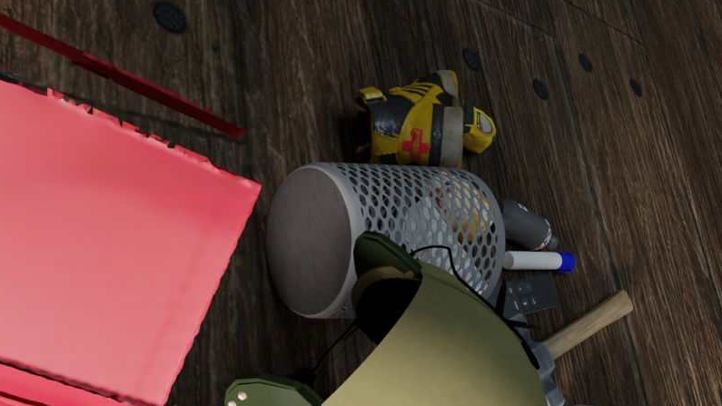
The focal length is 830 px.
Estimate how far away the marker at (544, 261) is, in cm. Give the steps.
Opposite edges: (503, 260), (575, 263)
True size parallel to the image plane ~ 9.5 cm
Size in the image = sqrt((575 - 503)**2 + (263 - 260)**2) = 72 px
Distance from the camera = focal length * true size / size in the image = 830 * 9.5 / 72 = 109.5 cm
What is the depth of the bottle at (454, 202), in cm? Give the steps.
Opposite edges: (462, 170), (462, 245)
True size parallel to the image plane ~ 8.8 cm
Size in the image = 245 - 170 = 75 px
Distance from the camera = focal length * true size / size in the image = 830 * 8.8 / 75 = 97.4 cm
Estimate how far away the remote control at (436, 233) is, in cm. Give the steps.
Opposite edges: (406, 212), (486, 290)
True size parallel to the image plane ~ 12.8 cm
Size in the image = sqrt((486 - 406)**2 + (290 - 212)**2) = 112 px
Distance from the camera = focal length * true size / size in the image = 830 * 12.8 / 112 = 94.9 cm
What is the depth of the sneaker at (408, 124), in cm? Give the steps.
Opposite edges: (358, 119), (463, 119)
True size parallel to the image plane ~ 12.3 cm
Size in the image = 463 - 358 = 105 px
Distance from the camera = focal length * true size / size in the image = 830 * 12.3 / 105 = 97.2 cm
